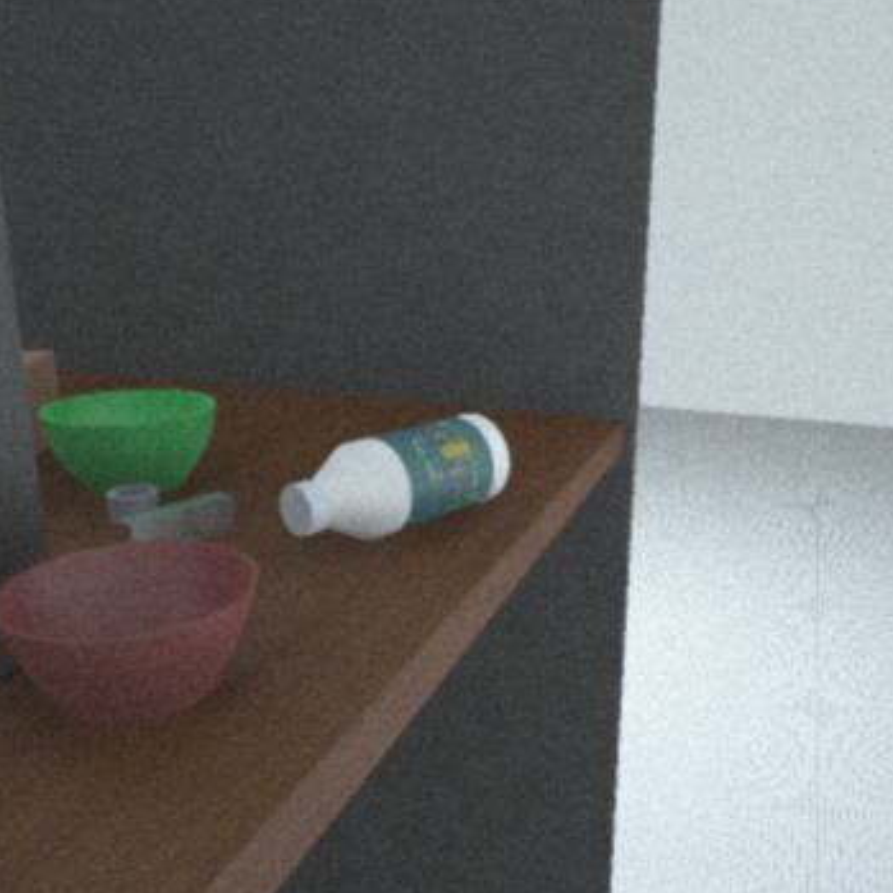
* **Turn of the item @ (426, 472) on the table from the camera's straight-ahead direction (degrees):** 44
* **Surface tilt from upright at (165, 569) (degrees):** 21
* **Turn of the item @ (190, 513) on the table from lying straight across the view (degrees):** 50
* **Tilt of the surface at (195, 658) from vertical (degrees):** 23
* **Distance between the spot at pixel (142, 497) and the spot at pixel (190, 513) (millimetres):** 46
